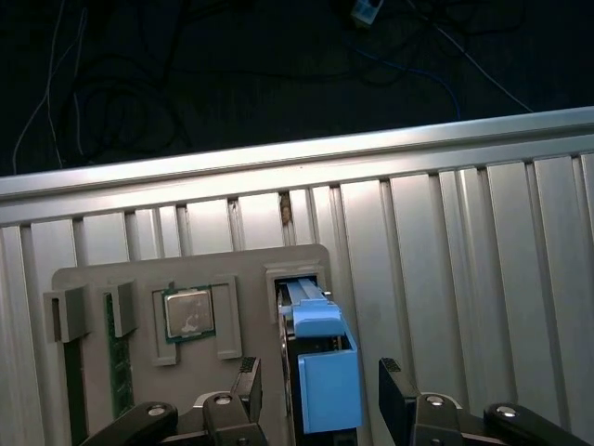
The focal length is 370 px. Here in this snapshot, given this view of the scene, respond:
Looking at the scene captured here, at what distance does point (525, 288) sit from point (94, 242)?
1.122 ft

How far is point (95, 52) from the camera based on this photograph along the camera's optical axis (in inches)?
43.71

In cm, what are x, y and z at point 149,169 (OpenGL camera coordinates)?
(-11.3, 4.5, -28.2)

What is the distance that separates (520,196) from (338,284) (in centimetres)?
16.4

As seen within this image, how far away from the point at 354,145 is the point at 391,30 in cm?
105.1

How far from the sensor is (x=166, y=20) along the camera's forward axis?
111.5 cm

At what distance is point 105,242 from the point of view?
11.05 inches

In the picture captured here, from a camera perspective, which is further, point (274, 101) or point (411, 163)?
point (274, 101)

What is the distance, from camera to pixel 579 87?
116.3cm

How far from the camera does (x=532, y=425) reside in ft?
0.306

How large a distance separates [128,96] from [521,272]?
3.799ft

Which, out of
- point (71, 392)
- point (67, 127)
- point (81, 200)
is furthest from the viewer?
point (67, 127)

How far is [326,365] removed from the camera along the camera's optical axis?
0.124 meters

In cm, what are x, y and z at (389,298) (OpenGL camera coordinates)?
(7.2, -5.6, -28.8)

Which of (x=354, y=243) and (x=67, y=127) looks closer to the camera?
(x=354, y=243)

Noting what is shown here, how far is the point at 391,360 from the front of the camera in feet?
0.472

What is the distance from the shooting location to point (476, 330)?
0.951ft
